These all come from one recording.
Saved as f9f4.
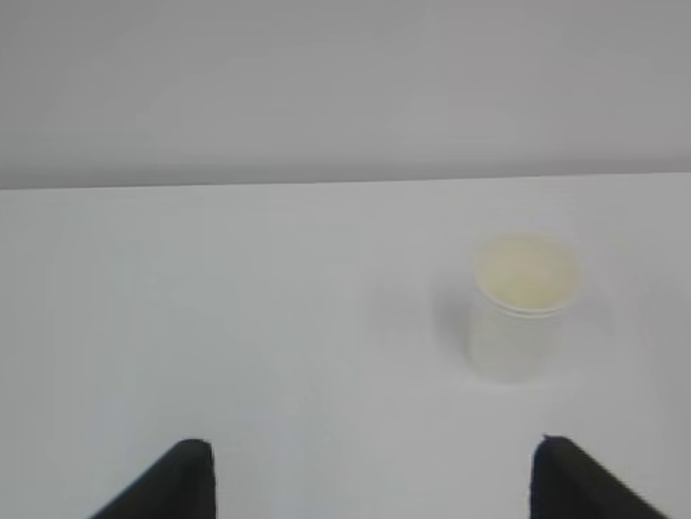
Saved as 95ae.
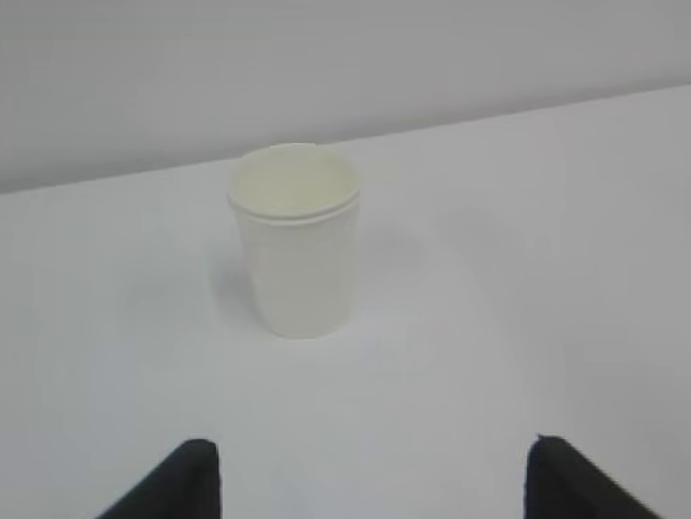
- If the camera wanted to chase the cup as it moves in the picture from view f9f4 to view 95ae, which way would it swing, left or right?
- Left
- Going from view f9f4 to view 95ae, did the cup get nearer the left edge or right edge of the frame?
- Left edge
